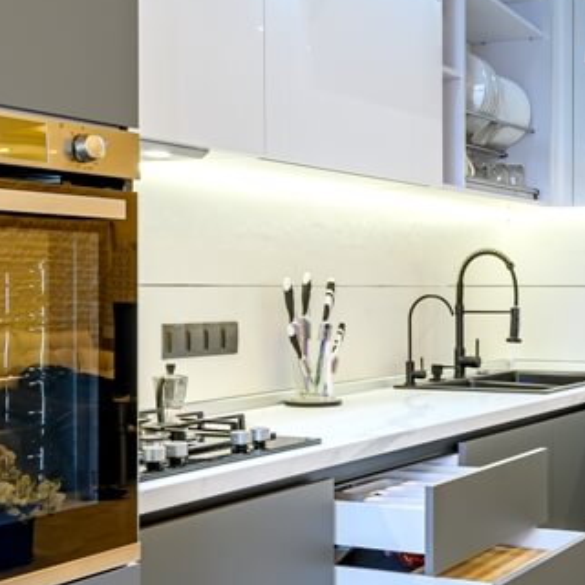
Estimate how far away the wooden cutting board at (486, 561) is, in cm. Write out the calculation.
Edge pixels: (440, 577), (545, 550)
True span ~ 21.8 cm
Span in the image = sqrt((545 - 440)**2 + (577 - 550)**2) = 108 px
Focal length ~ 1280 px
Distance from the camera = focal length * true span / span in the image = 1280 * 21.8 / 108 = 258.4 cm
